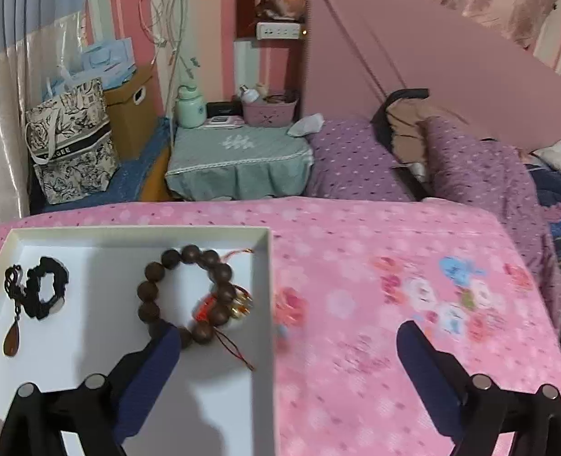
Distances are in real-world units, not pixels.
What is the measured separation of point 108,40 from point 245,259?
1026mm

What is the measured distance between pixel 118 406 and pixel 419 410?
218mm

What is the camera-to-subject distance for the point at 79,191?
0.67 m

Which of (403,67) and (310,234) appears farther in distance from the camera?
(403,67)

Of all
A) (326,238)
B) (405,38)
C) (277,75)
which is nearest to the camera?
(326,238)

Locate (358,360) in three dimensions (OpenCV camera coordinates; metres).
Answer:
(0.063, 0.105, 0.200)

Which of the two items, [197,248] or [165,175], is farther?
[165,175]

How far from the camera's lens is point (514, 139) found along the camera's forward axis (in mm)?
1027

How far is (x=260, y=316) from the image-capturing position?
0.735 ft

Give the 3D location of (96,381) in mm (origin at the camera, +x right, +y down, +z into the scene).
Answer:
(-55, 44, 61)

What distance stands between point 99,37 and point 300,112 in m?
0.83

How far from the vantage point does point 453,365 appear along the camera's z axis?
6.9 centimetres

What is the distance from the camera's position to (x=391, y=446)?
0.507 ft

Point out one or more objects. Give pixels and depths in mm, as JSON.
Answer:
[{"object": "white tray", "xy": [265, 309], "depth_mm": 218}]

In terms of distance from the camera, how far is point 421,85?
0.86 m

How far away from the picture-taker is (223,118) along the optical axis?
1.00 m

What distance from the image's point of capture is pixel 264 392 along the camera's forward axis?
18.2 cm

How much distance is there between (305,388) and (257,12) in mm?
1032
